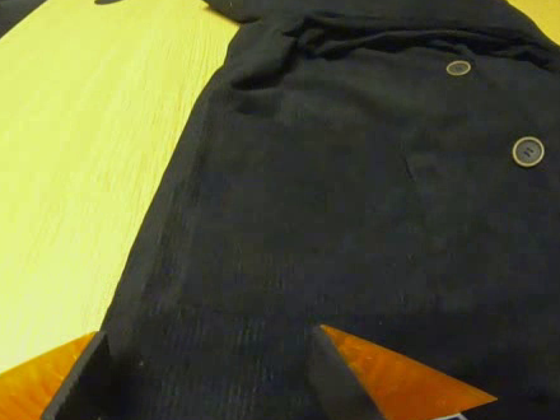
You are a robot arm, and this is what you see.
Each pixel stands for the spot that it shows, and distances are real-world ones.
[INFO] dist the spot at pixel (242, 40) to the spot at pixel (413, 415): 12 in
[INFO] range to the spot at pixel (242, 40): 12 in
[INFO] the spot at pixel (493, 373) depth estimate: 6 in
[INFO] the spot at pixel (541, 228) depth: 7 in
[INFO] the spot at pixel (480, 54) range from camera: 12 in
